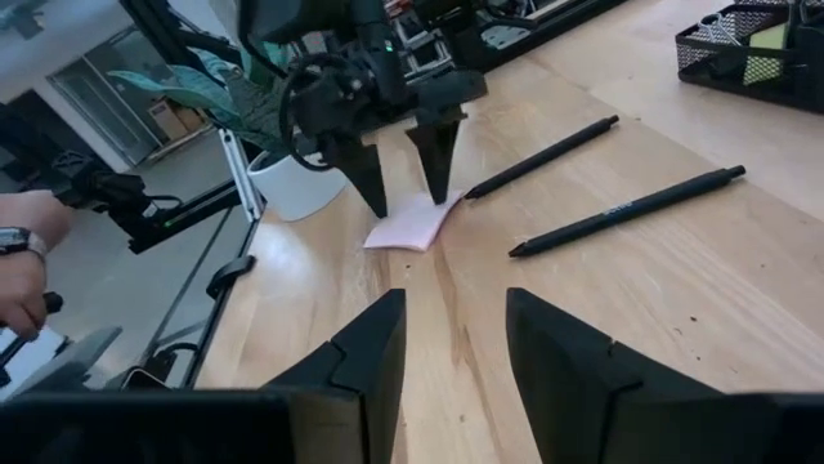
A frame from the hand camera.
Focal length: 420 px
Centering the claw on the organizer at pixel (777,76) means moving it twenty-three centimetres to the right and six centimetres up.
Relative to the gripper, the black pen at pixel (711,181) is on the right.
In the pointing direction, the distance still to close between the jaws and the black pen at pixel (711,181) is fifteen centimetres.
